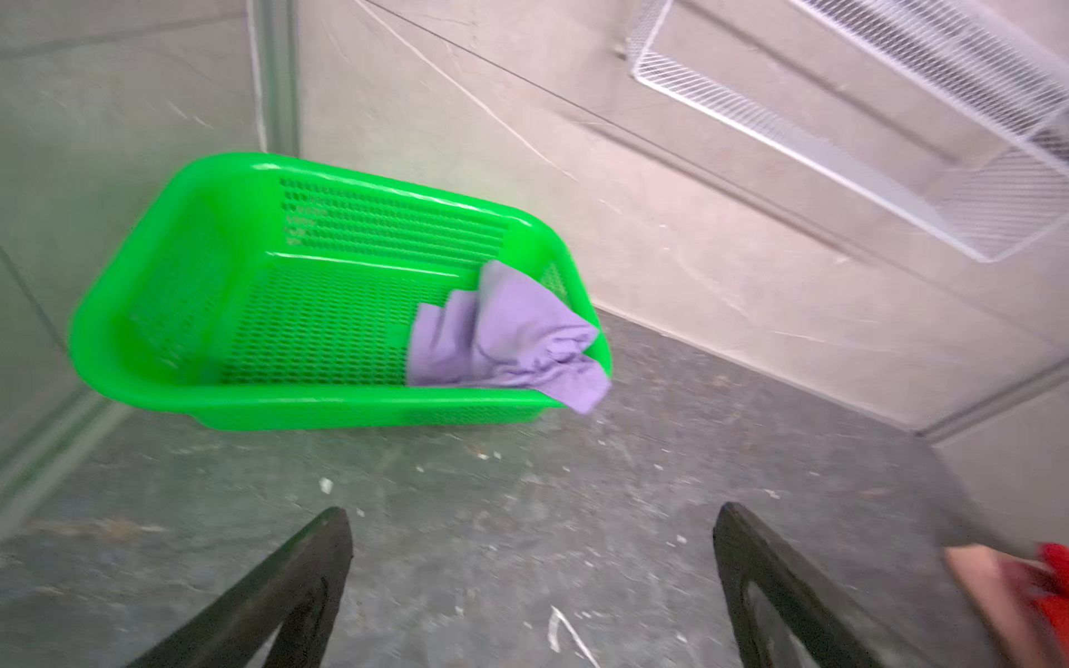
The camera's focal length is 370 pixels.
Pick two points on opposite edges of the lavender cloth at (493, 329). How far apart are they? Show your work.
Actual span ≈ 19.0 cm
Endpoints: (416, 317), (589, 345)
Span in the image = sqrt((589 - 416)^2 + (345 - 317)^2) = 175 px
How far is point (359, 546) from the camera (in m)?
0.272
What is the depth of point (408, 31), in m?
0.400
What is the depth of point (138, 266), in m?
0.245
